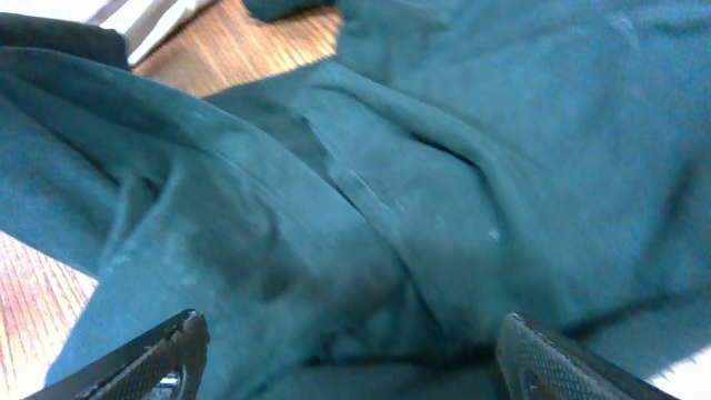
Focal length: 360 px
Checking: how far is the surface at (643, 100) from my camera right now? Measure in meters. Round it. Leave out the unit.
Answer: 0.17
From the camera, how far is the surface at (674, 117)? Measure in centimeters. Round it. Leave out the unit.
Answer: 16
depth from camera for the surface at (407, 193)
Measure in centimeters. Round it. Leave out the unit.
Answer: 18
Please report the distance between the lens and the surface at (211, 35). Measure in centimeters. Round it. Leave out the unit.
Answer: 24
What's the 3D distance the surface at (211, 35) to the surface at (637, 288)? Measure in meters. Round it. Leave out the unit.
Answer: 0.28
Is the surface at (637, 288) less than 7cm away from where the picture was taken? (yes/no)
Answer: No
